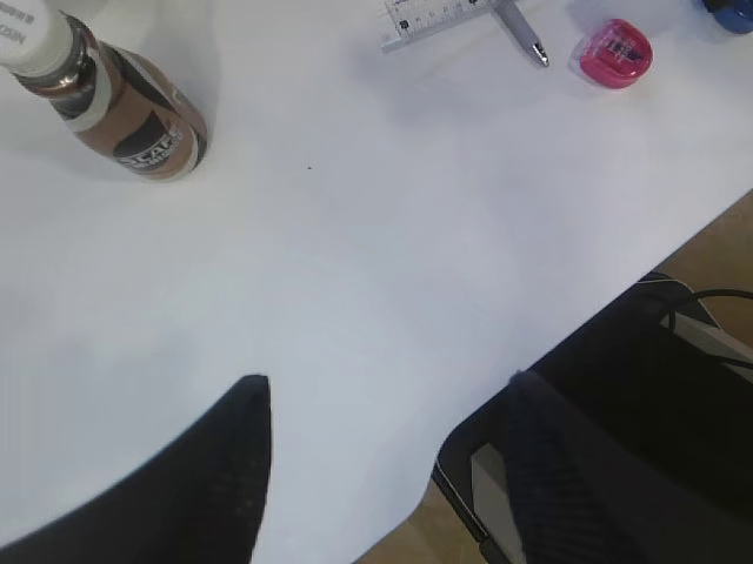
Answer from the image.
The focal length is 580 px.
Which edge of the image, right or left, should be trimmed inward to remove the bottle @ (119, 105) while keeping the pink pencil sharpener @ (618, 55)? left
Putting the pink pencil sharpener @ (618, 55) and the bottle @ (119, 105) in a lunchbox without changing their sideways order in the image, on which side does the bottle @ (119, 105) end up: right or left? left
